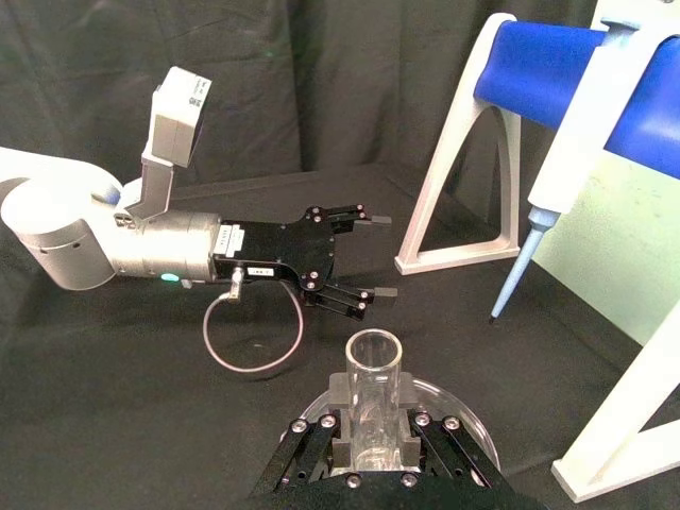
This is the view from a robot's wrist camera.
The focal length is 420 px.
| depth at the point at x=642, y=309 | 0.713 m. |
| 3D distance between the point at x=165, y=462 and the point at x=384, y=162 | 0.639 m. |
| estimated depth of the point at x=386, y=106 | 0.746 m. |
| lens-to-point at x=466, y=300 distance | 0.471 m. |
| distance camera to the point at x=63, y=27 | 0.574 m. |
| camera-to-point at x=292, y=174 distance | 0.762 m. |
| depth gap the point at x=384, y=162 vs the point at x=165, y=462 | 0.501 m. |
